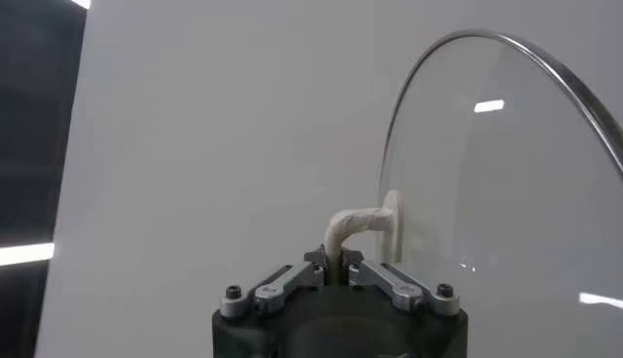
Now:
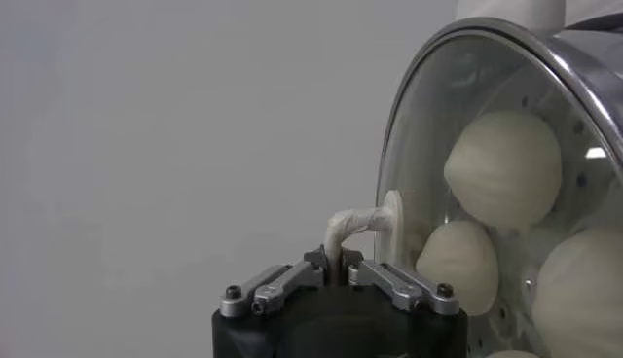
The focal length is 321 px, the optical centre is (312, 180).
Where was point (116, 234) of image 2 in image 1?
[332, 130]
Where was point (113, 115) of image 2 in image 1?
[346, 34]
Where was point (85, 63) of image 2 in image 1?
out of view
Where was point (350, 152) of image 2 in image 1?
[573, 62]
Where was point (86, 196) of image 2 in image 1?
[315, 98]
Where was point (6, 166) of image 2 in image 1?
[264, 74]
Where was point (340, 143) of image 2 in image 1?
[561, 54]
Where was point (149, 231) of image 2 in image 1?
[360, 129]
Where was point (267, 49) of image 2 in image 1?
out of view
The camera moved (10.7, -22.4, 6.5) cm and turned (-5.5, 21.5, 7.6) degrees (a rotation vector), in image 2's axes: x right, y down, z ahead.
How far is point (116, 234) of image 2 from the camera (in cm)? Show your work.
In image 1: (332, 130)
Lens distortion: small
With the camera's turn undone = (332, 130) rotated by (5.5, -21.5, -7.6) degrees = (198, 100)
Parallax in y = 100 - 234 = -134 px
Pixels from centre = 100 - 180 = -80 px
Depth = (focal length × move down - pixels from centre × move ahead) / parallax = (321 × (-22.4) - (-80) × 6.5) / (-134) = (-7190.4 - (-520)) / (-134) = -6670.4 / (-134) = 49.8 cm
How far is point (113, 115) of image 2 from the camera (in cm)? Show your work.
In image 1: (346, 34)
Lens distortion: small
With the camera's turn undone = (346, 34) rotated by (5.5, -21.5, -7.6) degrees = (198, -8)
Parallax in y = -8 - 115 = -123 px
Pixels from centre = -8 - 180 = -188 px
Depth = (focal length × move down - pixels from centre × move ahead) / parallax = (321 × (-22.4) - (-188) × 6.5) / (-123) = (-7190.4 - (-1222)) / (-123) = -5968.4 / (-123) = 48.5 cm
